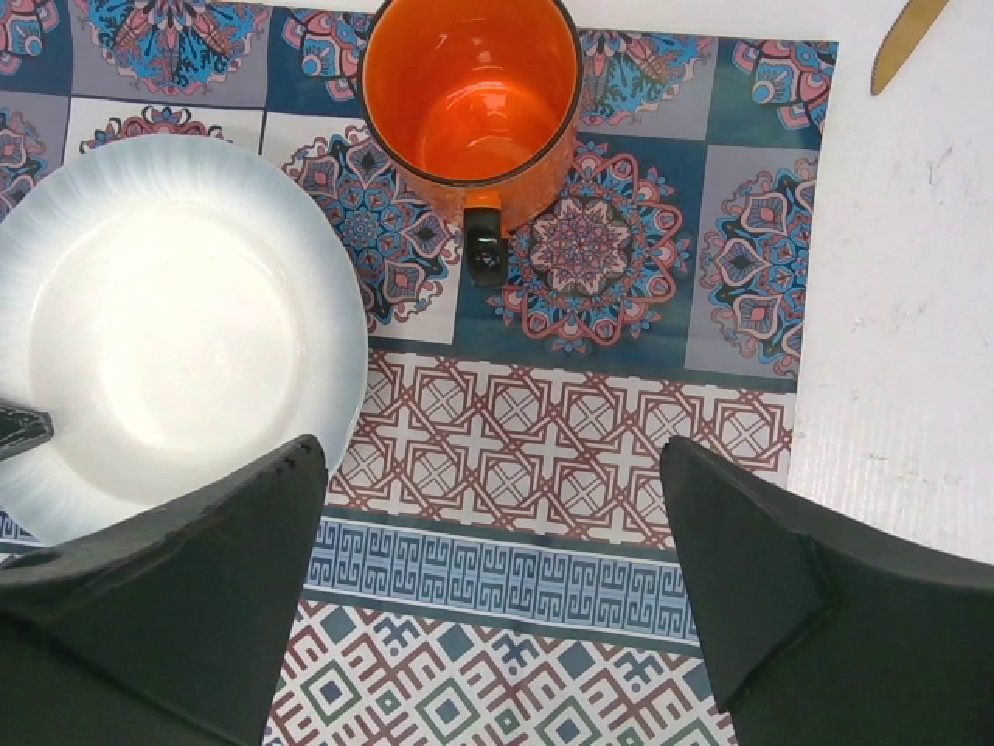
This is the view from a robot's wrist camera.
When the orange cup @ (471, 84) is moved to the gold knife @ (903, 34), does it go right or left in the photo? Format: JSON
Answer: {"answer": "right"}
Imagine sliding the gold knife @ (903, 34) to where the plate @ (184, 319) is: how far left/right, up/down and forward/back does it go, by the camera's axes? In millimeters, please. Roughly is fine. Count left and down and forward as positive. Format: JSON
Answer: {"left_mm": 365, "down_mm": 139, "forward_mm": 18}
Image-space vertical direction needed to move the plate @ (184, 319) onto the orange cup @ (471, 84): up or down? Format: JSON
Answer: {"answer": "up"}
